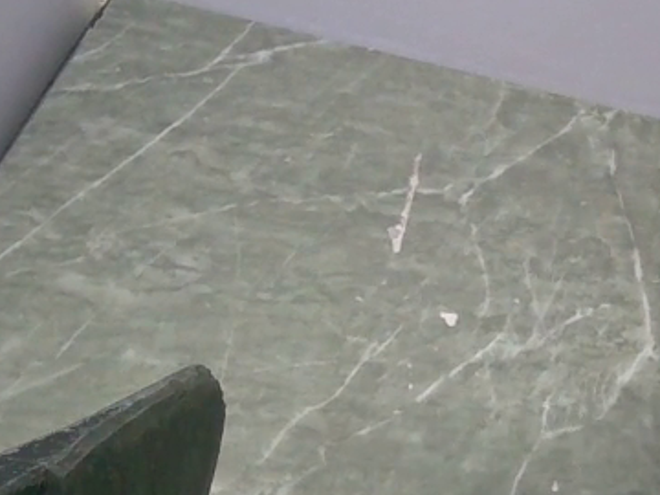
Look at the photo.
Input: whether the spot at pixel <65, 413> is farther from the viewer than the spot at pixel <429, 43>
Format: JSON
Output: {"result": false}
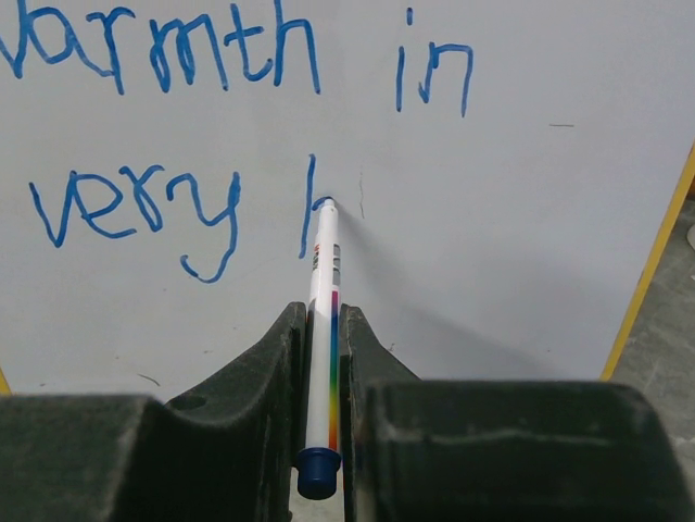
Input: whether the spot at pixel <192, 405> is farther from the viewer than the spot at pixel <43, 114>
Format: JSON
Output: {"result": false}
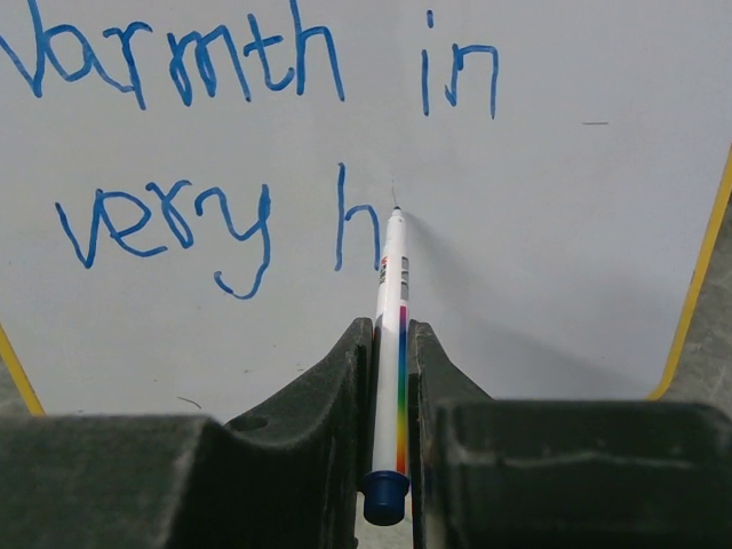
Input: whether the spot at pixel <97, 302> is farther from the viewer than the spot at pixel <54, 129>
Format: JSON
Output: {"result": true}
